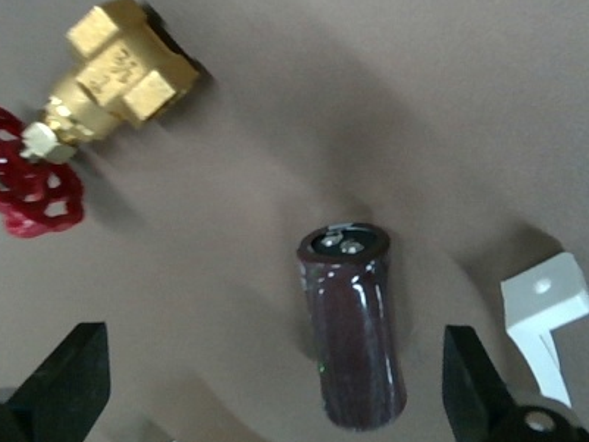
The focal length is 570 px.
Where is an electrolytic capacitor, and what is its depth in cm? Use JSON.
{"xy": [351, 328], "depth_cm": 17.6}
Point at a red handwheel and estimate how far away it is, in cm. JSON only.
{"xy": [19, 179], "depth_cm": 17.5}
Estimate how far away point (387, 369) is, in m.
0.182
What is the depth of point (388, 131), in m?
0.182
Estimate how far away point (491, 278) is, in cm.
19.1
